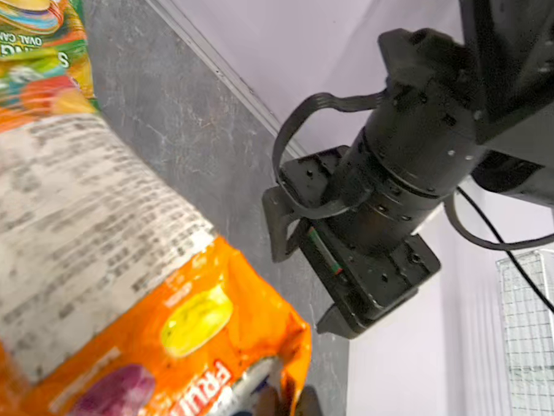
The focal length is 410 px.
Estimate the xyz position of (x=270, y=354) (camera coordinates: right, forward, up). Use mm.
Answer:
(-1, 98, -31)

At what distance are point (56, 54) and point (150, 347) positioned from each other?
290 millimetres

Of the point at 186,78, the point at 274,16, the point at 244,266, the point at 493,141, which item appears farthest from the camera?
the point at 274,16

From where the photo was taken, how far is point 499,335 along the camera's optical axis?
634 millimetres

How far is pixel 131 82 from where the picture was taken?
388 millimetres

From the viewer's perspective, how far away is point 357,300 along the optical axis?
23.8 cm

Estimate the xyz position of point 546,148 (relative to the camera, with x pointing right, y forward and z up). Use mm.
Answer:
(93, 140, 19)

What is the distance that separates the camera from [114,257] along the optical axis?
95mm

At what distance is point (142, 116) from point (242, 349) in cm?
34.1

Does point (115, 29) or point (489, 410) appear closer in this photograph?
point (115, 29)

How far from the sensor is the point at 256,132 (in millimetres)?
555

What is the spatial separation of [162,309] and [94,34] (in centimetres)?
34.1

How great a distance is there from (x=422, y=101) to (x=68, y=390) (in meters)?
0.16

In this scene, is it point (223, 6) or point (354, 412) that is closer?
point (223, 6)

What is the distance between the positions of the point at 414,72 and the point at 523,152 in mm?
51

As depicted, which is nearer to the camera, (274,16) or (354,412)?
(274,16)

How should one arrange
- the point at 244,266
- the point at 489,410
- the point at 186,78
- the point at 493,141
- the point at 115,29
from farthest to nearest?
the point at 489,410 > the point at 186,78 > the point at 115,29 > the point at 493,141 > the point at 244,266

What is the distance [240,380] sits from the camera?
0.305 ft

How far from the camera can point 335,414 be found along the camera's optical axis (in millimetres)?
652

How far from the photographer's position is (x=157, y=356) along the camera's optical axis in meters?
0.09

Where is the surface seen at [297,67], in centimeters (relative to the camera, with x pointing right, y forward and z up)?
(2.9, 55.6, 18.1)

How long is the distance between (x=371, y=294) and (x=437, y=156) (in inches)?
3.33

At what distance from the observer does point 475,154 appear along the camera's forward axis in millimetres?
175
